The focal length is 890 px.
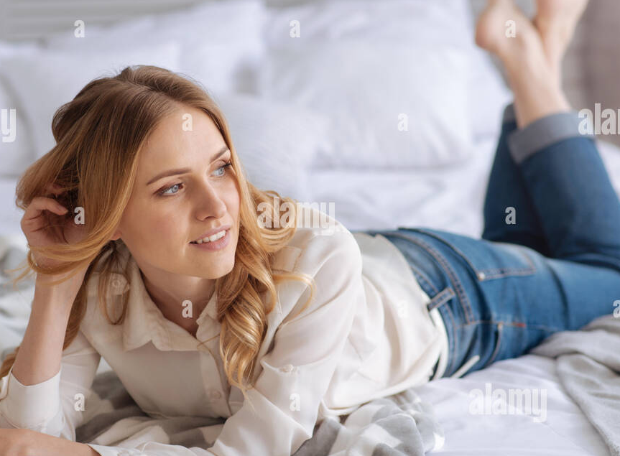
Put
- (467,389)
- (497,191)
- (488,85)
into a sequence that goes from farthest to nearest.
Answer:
1. (488,85)
2. (497,191)
3. (467,389)

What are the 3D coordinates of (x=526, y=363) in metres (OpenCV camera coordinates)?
(0.34, 0.21, 1.38)

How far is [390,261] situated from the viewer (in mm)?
1320

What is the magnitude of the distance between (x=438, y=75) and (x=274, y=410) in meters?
1.57

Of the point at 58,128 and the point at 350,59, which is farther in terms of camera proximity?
the point at 350,59

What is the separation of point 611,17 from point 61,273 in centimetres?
259

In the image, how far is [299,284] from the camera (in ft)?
3.47

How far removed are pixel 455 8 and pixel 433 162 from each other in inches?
27.6

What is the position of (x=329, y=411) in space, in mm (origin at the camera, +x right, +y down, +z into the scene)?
(25, 237, 1147)

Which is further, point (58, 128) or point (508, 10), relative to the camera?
point (508, 10)

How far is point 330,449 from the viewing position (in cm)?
109

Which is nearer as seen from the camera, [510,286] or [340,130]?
[510,286]

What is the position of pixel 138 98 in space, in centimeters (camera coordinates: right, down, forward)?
(-19, -14, 100)

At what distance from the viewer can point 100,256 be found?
1.16 meters

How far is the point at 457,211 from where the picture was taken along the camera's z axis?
206cm

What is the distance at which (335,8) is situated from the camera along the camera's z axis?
2.71m

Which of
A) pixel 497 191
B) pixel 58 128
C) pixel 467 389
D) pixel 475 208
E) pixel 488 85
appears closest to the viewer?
pixel 58 128

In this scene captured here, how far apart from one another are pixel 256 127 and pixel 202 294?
92 cm

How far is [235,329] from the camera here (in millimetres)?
1047

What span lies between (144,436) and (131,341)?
4.7 inches

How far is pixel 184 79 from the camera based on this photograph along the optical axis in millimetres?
1049

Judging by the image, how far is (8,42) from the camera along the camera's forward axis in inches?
109

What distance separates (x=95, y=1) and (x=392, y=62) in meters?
1.01
